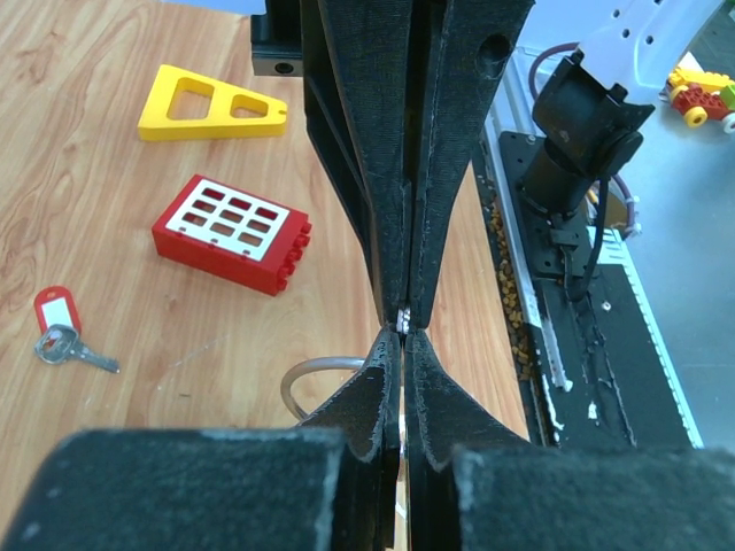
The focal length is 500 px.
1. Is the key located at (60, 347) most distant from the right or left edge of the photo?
Right
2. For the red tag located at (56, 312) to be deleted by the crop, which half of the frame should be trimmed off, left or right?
Left
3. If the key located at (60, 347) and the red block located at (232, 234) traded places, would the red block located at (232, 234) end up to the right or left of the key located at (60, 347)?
Left
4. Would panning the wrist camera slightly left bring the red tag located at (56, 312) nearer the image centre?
Yes
